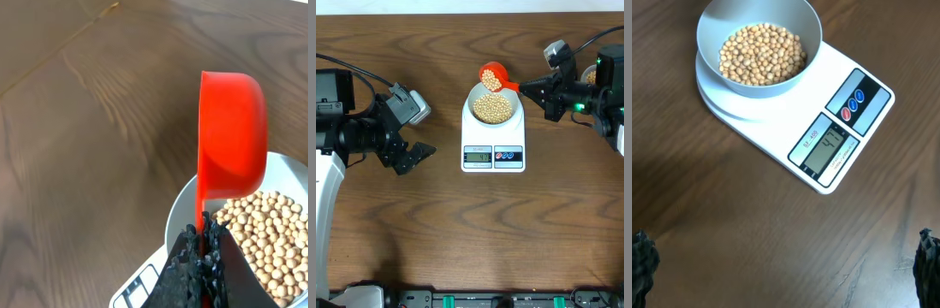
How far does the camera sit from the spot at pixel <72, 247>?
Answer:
~398mm
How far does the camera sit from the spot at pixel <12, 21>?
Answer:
~793mm
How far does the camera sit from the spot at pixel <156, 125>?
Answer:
~456mm
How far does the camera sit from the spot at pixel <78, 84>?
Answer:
~671mm
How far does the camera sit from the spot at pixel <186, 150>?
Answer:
~394mm
